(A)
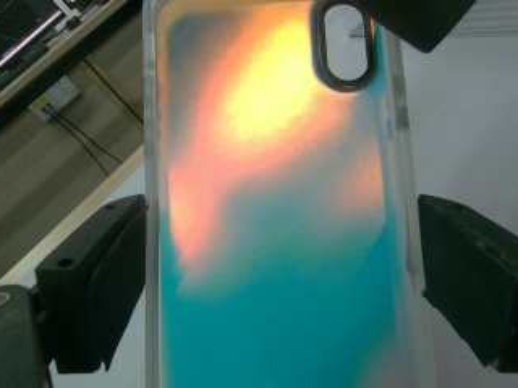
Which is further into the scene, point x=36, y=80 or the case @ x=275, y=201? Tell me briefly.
Farther: point x=36, y=80

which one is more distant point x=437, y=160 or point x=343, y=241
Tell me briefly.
Looks like point x=437, y=160.

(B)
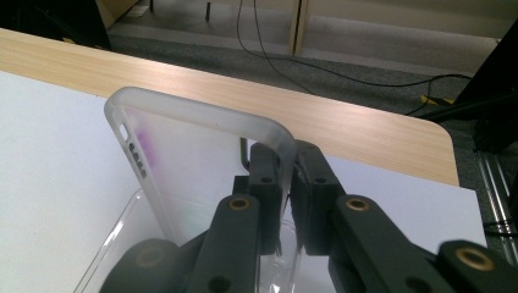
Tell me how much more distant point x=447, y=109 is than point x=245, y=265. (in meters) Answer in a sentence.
Point x=447, y=109 is farther by 1.028 meters.

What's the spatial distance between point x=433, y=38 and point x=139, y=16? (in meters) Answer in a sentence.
They're about 1.883 meters apart.

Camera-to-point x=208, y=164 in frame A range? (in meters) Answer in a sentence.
The camera is 0.088 meters from point x=208, y=164 in frame A.

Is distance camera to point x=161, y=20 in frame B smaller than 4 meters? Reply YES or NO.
YES

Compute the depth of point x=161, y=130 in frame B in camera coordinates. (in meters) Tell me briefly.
Roughly 0.096 meters.

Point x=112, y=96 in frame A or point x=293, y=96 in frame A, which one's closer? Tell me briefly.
Closer: point x=293, y=96 in frame A

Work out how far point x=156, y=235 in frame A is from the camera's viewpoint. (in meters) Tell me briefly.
Roughly 0.085 meters from the viewpoint.

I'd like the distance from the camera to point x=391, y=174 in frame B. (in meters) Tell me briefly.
Close to 0.247 meters.

